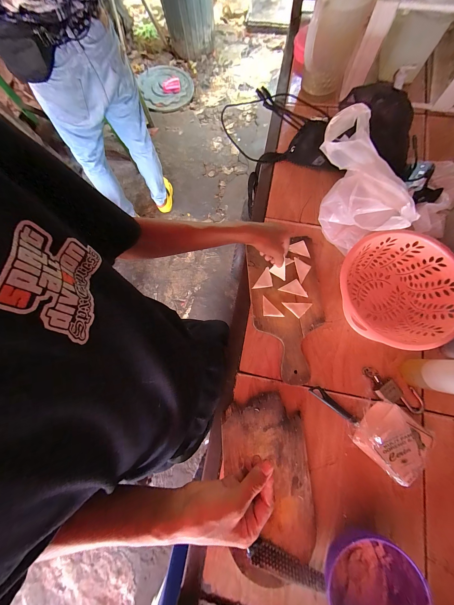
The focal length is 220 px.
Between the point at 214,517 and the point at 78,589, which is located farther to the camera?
the point at 78,589

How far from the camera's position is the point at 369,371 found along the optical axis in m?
0.48

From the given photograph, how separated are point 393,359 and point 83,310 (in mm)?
596

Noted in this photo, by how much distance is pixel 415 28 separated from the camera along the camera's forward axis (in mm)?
564

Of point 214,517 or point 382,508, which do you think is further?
point 382,508

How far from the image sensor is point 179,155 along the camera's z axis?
173.6 cm

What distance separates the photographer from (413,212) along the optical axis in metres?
0.39

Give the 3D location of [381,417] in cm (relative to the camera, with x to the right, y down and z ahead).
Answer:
(30.4, 22.7, 43.3)

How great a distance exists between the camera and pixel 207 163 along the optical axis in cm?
169.3

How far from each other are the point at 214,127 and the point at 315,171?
1.67m

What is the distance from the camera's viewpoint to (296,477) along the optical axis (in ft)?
1.42

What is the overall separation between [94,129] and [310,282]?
1.19 metres

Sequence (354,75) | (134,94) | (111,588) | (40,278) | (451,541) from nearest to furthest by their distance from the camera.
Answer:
(40,278) → (451,541) → (354,75) → (134,94) → (111,588)

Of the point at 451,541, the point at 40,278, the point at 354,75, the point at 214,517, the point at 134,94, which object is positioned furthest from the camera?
the point at 134,94

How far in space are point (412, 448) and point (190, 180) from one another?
1873mm

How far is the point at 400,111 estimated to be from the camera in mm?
441

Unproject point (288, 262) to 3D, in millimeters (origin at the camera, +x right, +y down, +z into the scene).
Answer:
(149, -98, 536)

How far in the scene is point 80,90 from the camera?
0.82 metres

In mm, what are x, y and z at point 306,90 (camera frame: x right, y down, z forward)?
(237, -634, 657)

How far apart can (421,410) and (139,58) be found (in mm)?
3039

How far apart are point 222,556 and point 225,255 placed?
1.33 metres

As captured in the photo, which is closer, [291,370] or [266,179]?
[291,370]

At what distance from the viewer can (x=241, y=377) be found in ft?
1.62
